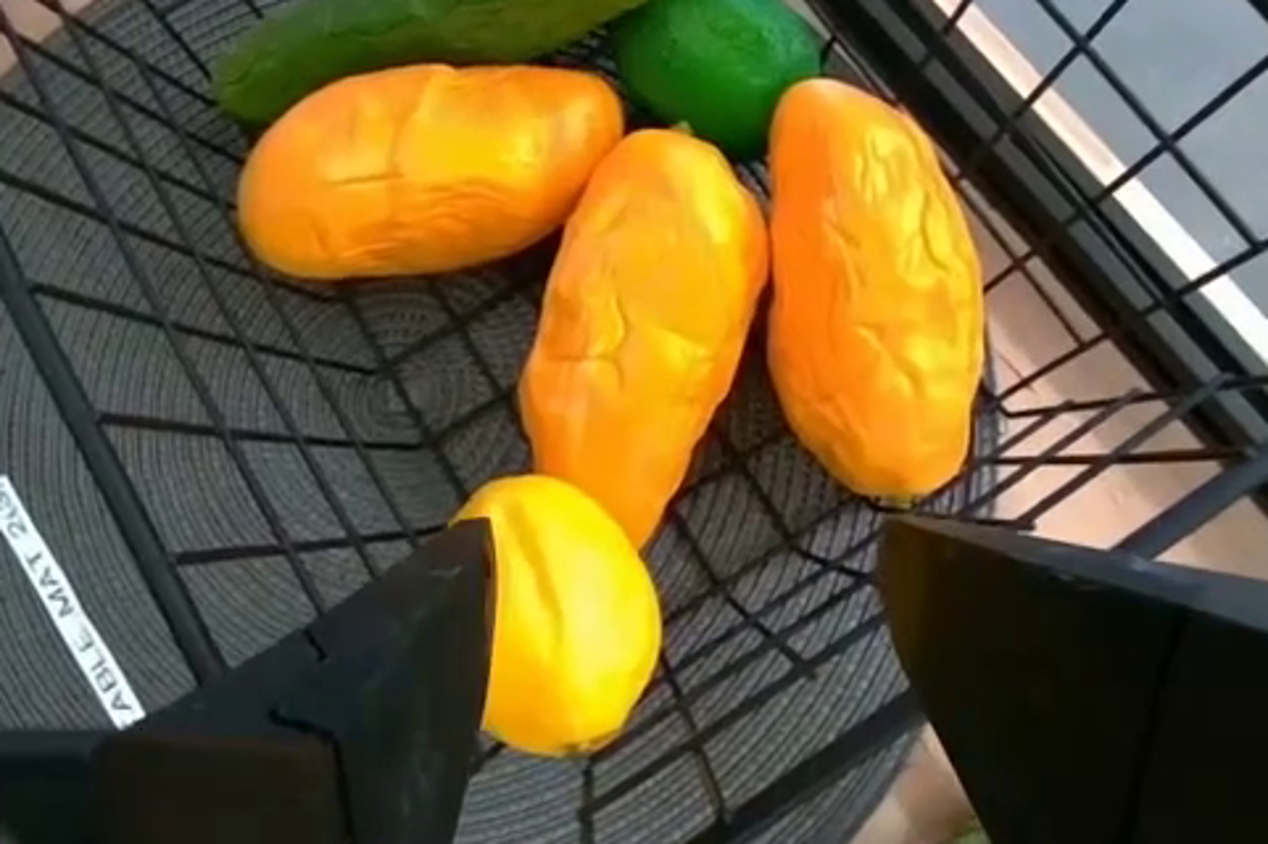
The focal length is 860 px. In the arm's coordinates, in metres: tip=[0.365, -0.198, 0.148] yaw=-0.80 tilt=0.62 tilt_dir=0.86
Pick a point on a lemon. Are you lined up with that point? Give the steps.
Lemon: at (576, 636)
Going straight down, the gripper lands at: (676, 596)
Offset right in the image ≈ -0.023 m
Offset up in the image ≈ -0.012 m
Image right, in the arm's axes = (cos(yaw), sin(yaw)) = (cos(-0.80), sin(-0.80)) = (0.697, -0.717)
Image up, in the arm's axes = (-sin(yaw), cos(yaw)) = (0.717, 0.697)
Move = offset right · image right + offset up · image up = -0.023 · (0.697, -0.717) + (-0.012) · (0.717, 0.697) = (-0.025, 0.008) m
Goal = tip + move = (0.365, -0.198) + (-0.025, 0.008) = (0.340, -0.190) m
Distance to move = √((-0.025)² + 0.008²) = 0.026 m
Lined up (within 0.02 m)? 0.026 ≥ 0.02, so no
